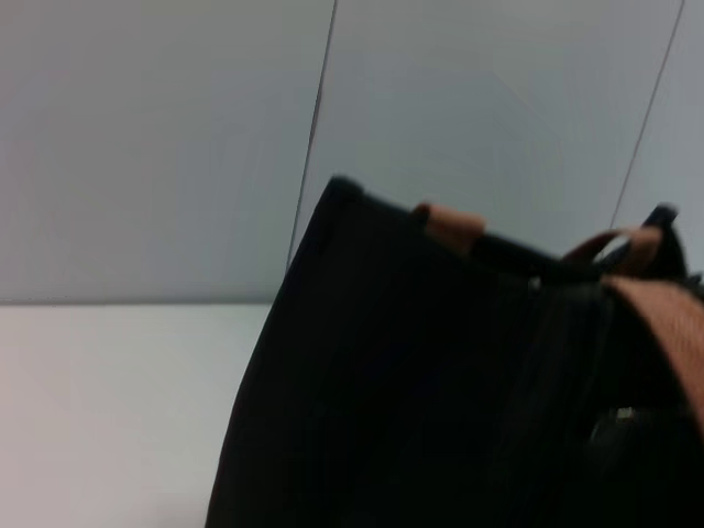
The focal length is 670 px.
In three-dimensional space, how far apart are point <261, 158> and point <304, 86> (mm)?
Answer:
Straight line: 75 millimeters.
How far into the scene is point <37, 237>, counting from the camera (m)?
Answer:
I'd say 0.558 meters.
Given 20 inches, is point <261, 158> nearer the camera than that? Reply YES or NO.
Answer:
NO.
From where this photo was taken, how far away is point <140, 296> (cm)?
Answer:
Estimated at 60.9 centimeters.
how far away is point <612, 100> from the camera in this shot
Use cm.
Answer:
73.4 centimeters, roughly.
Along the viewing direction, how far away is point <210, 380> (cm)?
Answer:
The camera is 49.8 centimeters from point <210, 380>.
